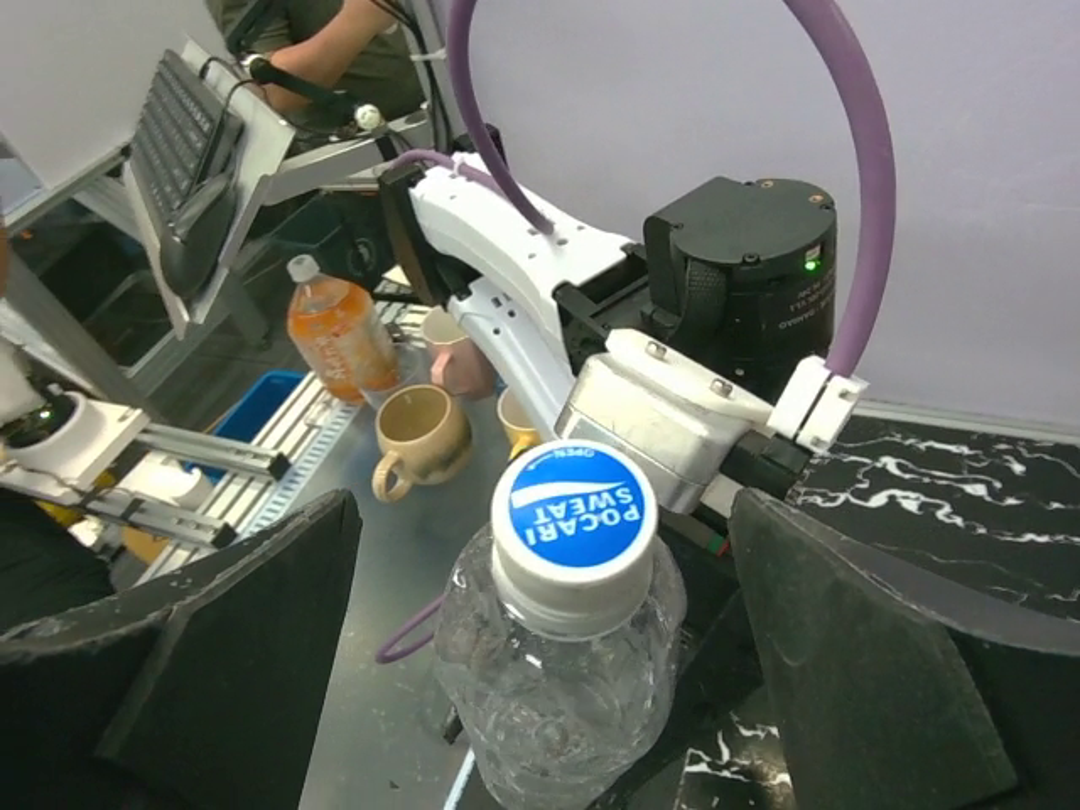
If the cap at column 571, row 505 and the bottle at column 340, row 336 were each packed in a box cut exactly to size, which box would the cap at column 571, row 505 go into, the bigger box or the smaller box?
the smaller box

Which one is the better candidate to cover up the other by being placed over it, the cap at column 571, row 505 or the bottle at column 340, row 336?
the bottle

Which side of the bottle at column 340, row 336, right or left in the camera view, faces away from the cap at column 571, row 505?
left

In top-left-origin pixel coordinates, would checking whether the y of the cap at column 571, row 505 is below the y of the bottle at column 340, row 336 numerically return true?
no

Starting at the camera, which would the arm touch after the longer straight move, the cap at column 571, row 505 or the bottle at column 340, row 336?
the bottle

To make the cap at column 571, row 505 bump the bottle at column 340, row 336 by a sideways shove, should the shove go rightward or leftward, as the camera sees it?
leftward

